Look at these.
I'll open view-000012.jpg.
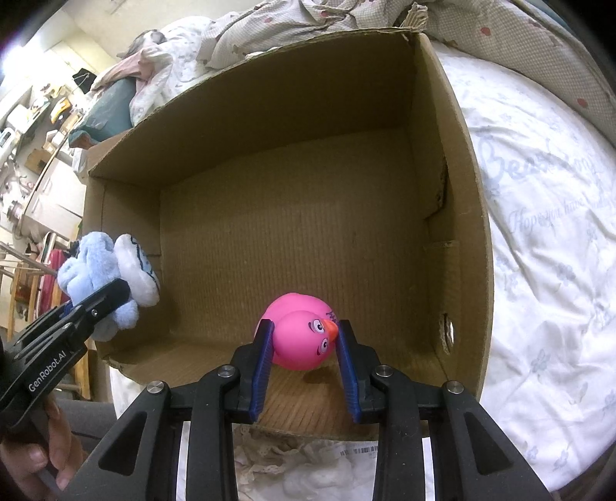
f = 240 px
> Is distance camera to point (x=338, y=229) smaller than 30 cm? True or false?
True.
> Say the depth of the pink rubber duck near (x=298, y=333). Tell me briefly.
Depth: 10.9 cm.
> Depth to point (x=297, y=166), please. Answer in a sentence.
It's about 18.7 cm away.
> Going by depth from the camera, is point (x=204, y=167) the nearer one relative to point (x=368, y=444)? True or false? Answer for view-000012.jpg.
False.
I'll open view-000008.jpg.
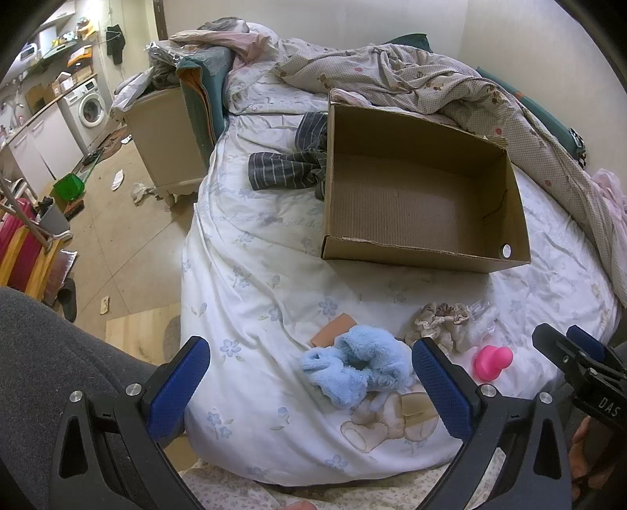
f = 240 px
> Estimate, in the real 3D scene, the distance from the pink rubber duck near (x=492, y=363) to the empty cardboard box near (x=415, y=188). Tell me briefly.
Somewhere around 27.9 cm.
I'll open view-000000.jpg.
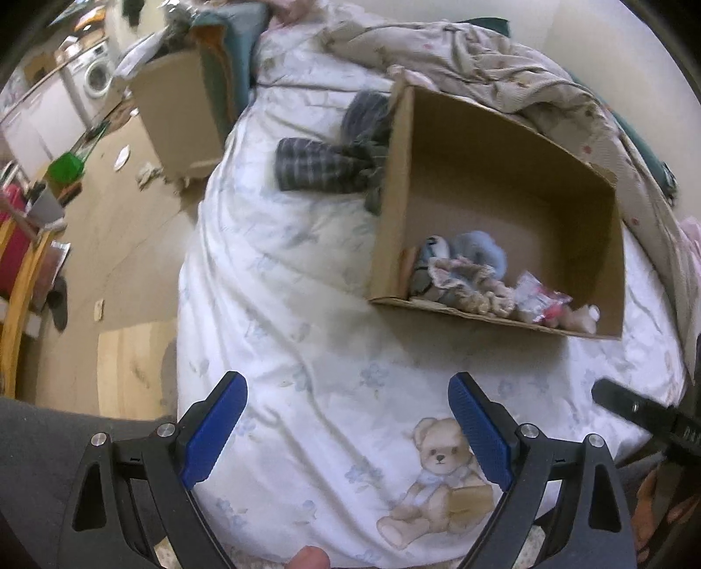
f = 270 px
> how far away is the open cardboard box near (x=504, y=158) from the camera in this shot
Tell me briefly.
23.2 cm.
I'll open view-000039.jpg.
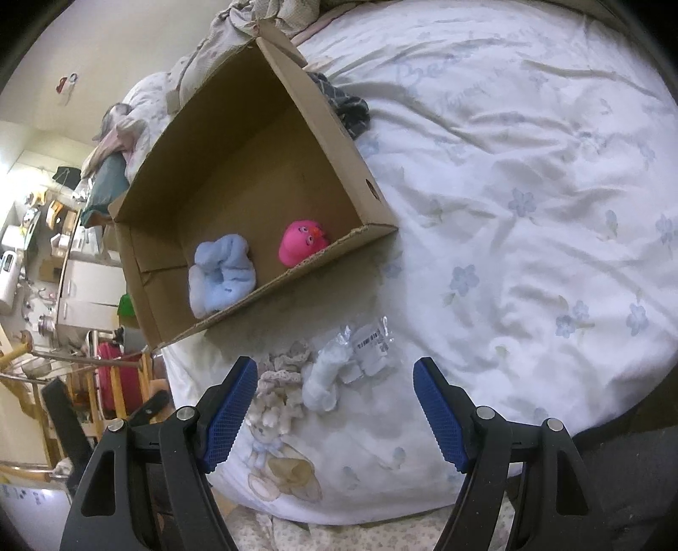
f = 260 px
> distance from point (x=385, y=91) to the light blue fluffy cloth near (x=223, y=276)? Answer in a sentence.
The distance is about 27.9 cm.
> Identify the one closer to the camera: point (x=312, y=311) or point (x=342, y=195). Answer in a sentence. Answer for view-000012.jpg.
It looks like point (x=312, y=311) is nearer.
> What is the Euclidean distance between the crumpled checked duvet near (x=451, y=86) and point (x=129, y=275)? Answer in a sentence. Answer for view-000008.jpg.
I get 141.0 cm.
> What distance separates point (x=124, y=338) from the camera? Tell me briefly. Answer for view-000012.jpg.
18.1 cm or so.
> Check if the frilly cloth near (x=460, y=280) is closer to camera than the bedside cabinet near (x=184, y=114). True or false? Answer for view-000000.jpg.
True.
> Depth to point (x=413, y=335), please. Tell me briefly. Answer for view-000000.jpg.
Roughly 24.4 cm.
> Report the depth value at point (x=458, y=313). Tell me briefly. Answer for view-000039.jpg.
About 16.9 cm from the camera.
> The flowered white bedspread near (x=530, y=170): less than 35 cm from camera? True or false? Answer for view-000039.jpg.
True.
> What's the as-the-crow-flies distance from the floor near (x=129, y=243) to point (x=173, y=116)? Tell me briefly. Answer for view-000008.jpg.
Looks like 64.8 cm.
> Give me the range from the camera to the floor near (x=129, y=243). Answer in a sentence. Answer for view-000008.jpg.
The depth is 92.0 cm.
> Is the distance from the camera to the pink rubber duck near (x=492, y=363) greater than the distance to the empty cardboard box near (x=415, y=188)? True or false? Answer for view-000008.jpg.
False.
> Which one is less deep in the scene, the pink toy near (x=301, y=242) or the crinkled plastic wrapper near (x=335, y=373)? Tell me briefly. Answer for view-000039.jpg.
The crinkled plastic wrapper, it seems.
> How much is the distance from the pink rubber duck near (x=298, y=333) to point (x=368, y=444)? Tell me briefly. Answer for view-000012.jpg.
Somewhere around 11.9 cm.
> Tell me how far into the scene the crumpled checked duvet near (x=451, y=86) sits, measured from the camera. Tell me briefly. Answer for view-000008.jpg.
About 49.7 cm.
